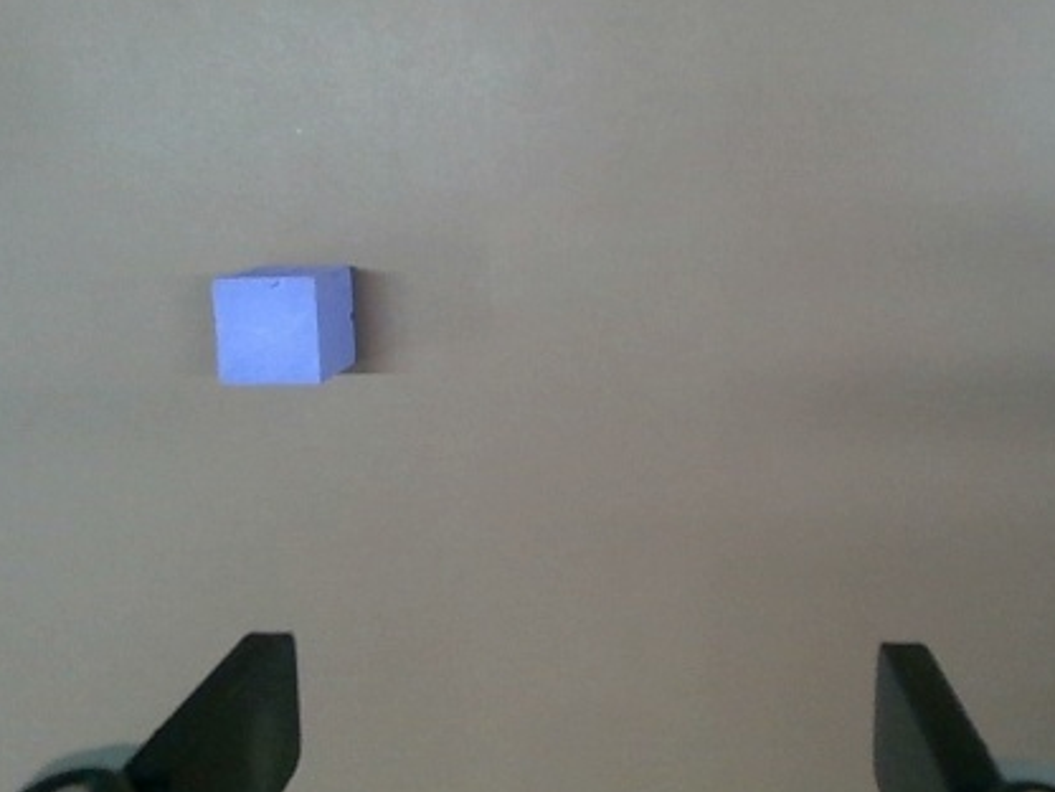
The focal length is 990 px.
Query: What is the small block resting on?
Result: A plain greyish-brown surface
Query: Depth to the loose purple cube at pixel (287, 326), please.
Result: Approx. 54.0 centimetres
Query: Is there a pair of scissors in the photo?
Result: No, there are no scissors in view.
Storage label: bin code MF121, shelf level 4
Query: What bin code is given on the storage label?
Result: MF121
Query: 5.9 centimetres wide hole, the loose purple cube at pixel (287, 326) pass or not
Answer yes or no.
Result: No
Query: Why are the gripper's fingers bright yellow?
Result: The gripper's fingers aren't bright yellow; they are dark, nearly black.
